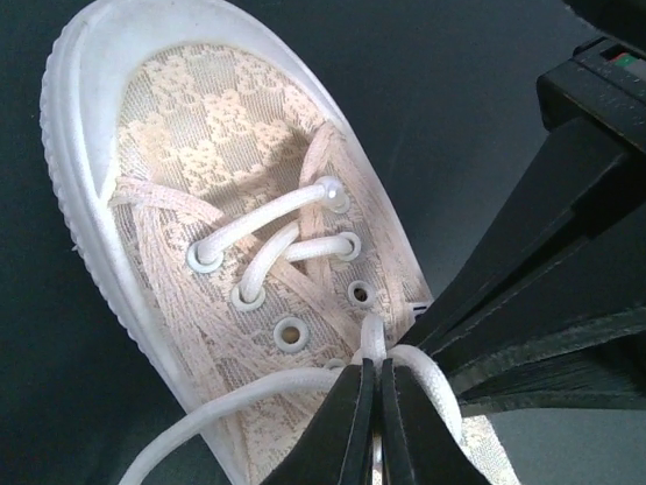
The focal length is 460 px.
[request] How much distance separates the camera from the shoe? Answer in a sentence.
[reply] The distance between the lens and the shoe is 0.122 metres.
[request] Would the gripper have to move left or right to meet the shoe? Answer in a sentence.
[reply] The lateral correction needed for the shoe is to the left.
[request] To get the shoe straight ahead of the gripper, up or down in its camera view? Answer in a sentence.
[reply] To be aimed dead at the shoe, I should move in my camera view up.
